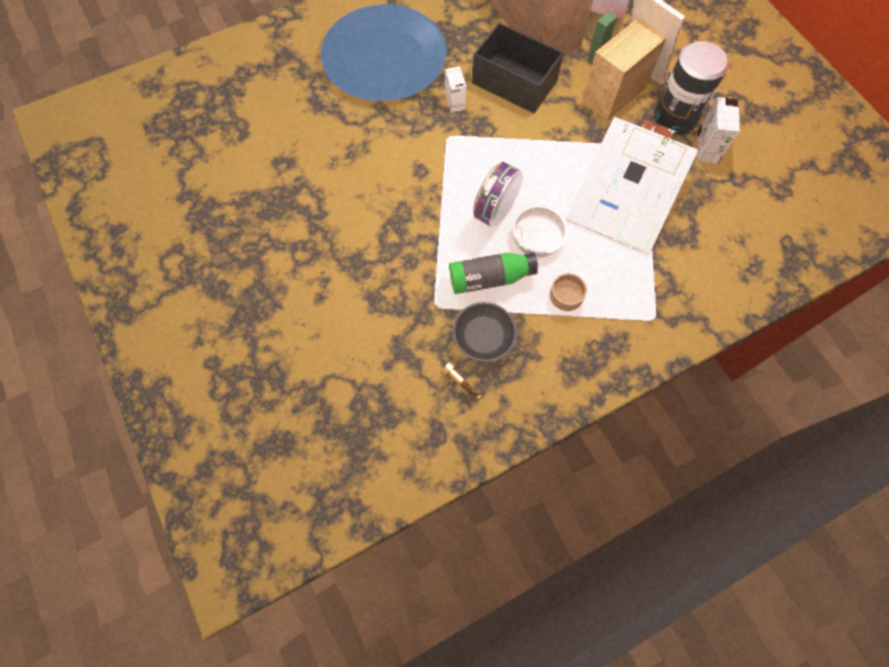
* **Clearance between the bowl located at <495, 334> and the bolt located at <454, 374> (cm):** 1.8
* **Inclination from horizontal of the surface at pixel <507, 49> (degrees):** 89
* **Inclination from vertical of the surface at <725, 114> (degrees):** 89
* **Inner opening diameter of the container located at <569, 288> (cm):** 4.1
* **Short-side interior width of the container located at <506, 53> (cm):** 6.9
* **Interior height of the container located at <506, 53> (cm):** 5.6
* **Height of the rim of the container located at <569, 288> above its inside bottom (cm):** 1.7
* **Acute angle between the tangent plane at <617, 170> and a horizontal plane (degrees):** 16
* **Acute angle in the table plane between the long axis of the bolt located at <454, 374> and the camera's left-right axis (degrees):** 45
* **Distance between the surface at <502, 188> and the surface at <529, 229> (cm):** 9.2
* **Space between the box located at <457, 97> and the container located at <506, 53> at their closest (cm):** 2.5
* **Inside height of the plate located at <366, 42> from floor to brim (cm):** 1.2
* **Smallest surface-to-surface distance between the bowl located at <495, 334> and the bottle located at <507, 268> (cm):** 1.7
